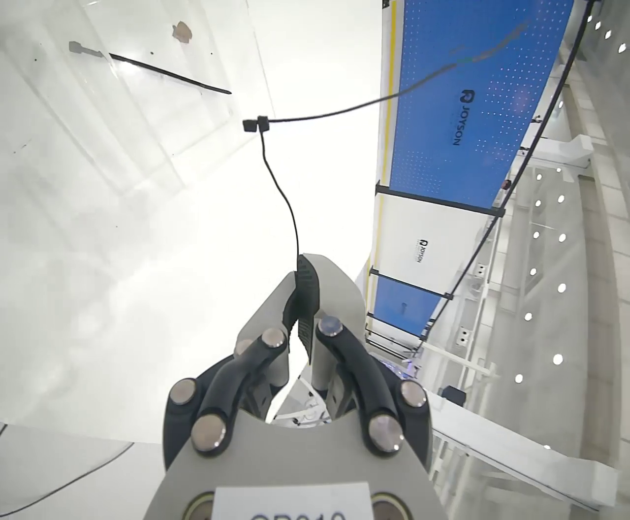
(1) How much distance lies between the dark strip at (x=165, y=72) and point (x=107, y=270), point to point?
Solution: 140 millimeters
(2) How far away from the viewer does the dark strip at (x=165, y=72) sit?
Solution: 153 millimeters
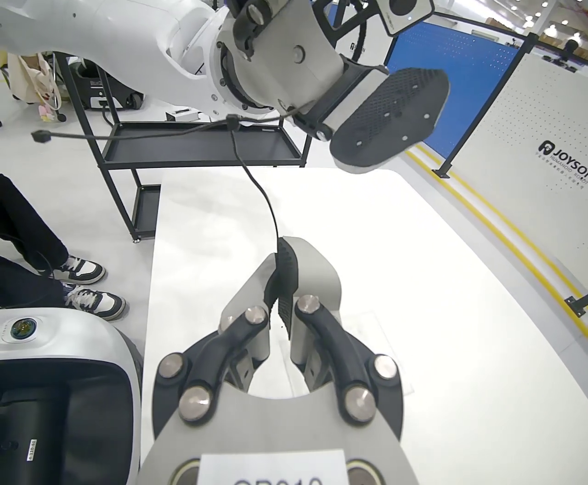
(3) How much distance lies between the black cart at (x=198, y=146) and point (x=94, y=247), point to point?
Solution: 536 millimeters
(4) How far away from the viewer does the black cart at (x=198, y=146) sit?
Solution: 856 millimeters
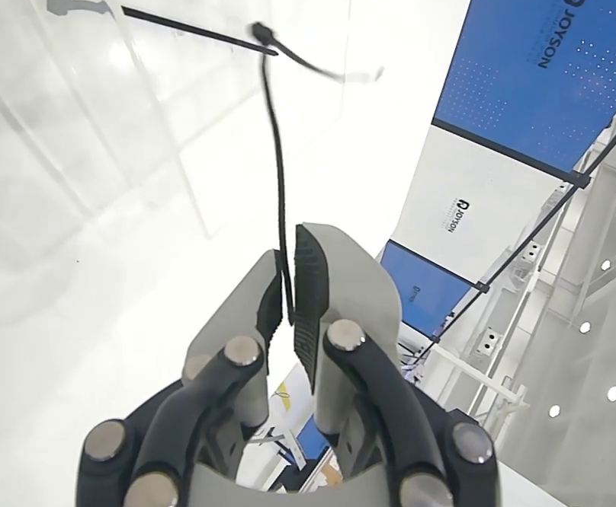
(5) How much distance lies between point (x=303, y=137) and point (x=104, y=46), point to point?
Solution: 161 millimeters
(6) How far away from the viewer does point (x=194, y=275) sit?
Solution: 243 millimeters
